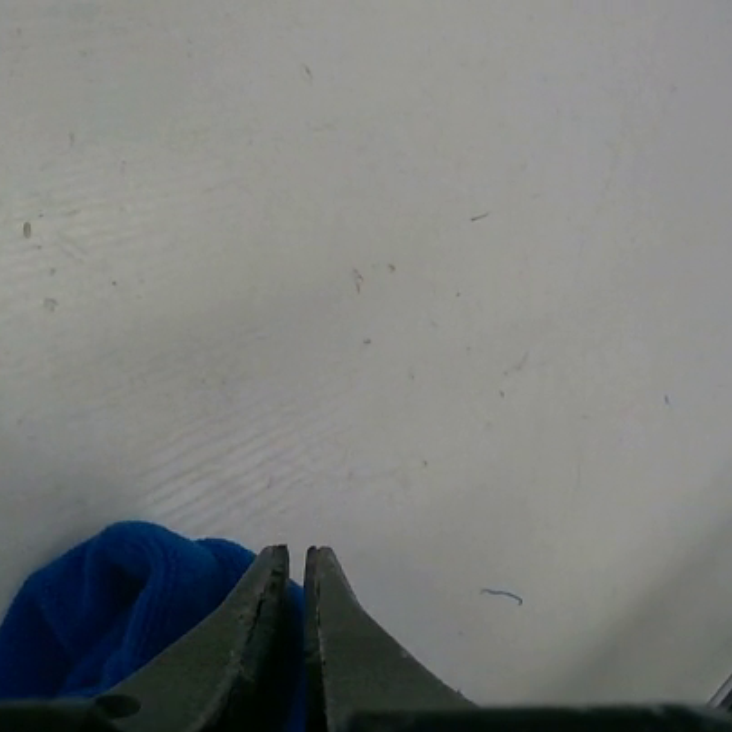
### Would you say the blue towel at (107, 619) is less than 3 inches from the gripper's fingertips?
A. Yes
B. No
A. Yes

